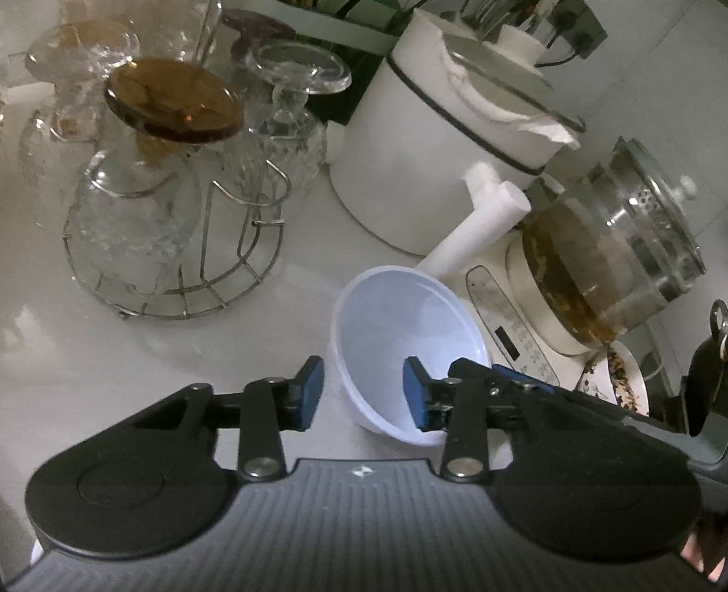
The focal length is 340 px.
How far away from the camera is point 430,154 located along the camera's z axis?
0.230 metres

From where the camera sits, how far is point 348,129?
0.282 meters

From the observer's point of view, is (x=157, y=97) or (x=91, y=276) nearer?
(x=157, y=97)

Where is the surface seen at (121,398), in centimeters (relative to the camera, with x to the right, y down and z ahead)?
(-13.3, 5.8, 15.1)

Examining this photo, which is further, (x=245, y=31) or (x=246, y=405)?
(x=245, y=31)

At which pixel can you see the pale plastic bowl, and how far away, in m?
[402, 318], 0.253 m

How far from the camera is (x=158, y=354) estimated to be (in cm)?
17.5

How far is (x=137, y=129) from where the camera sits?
0.084m

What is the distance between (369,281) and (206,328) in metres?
0.106

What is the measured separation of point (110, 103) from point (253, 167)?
0.339 feet

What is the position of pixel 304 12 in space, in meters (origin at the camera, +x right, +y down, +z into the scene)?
(-0.049, -0.229, 0.209)

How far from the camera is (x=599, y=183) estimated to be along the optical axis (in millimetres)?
237

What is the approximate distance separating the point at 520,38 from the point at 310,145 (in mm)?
191

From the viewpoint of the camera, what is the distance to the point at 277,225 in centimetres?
25.8

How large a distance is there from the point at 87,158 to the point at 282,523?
0.154m

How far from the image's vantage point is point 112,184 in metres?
0.111

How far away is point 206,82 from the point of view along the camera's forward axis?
109 mm

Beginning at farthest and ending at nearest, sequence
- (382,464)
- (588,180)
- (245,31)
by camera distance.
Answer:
(588,180) → (245,31) → (382,464)
